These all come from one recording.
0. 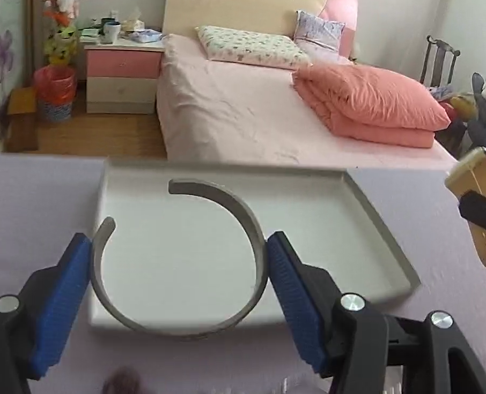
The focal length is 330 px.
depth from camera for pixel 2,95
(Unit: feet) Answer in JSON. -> {"answer_ft": 4.2}
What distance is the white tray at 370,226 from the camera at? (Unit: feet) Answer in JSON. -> {"answer_ft": 1.3}
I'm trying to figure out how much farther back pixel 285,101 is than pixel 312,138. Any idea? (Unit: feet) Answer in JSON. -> {"answer_ft": 0.8}
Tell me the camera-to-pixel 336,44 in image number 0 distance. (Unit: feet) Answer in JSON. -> {"answer_ft": 7.2}
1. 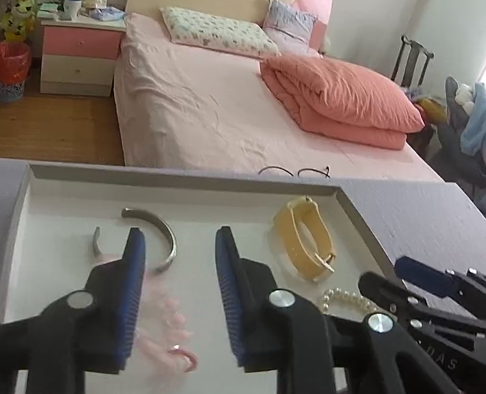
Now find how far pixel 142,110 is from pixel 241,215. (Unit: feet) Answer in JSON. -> {"answer_ft": 3.1}
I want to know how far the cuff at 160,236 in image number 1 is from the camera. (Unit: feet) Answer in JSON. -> {"answer_ft": 0.9}
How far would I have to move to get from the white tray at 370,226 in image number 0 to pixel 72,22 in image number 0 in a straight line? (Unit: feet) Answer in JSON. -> {"answer_ft": 6.5}
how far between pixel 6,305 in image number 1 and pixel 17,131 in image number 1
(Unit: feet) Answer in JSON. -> {"answer_ft": 4.9}
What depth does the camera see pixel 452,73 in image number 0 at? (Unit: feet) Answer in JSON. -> {"answer_ft": 7.8}
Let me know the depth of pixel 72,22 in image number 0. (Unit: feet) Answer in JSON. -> {"answer_ft": 5.2}
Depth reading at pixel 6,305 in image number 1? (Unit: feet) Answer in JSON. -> {"answer_ft": 0.5}
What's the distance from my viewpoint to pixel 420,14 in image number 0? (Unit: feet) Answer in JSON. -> {"answer_ft": 8.1}
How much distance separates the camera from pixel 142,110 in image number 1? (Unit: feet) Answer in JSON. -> {"answer_ft": 3.7}
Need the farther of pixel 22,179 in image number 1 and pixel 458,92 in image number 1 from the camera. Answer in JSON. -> {"answer": "pixel 458,92 in image number 1"}
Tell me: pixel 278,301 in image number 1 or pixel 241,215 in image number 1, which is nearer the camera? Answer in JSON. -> {"answer": "pixel 278,301 in image number 1"}
